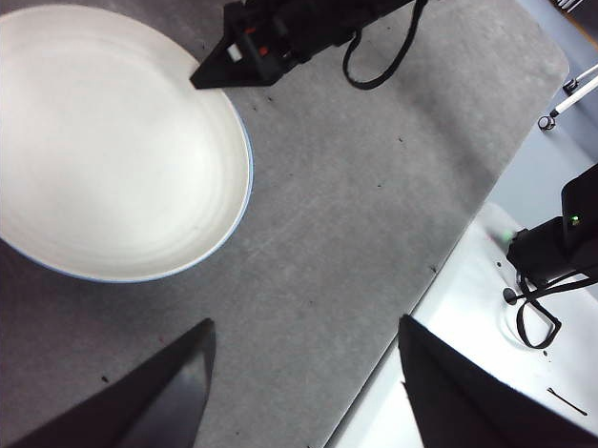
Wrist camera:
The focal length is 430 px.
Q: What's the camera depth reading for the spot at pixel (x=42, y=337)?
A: About 0.289 meters from the camera.
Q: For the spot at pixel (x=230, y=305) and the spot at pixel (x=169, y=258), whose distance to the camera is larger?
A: The spot at pixel (x=230, y=305) is the more distant one.
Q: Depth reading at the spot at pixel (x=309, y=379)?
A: It's 0.353 meters away.
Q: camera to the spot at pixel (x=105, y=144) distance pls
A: It's roughly 0.316 meters from the lens.
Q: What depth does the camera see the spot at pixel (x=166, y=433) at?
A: 0.089 meters.
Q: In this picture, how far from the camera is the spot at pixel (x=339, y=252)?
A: Roughly 0.416 meters.
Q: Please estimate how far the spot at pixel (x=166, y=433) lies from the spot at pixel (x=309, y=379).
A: Just about 0.279 meters.
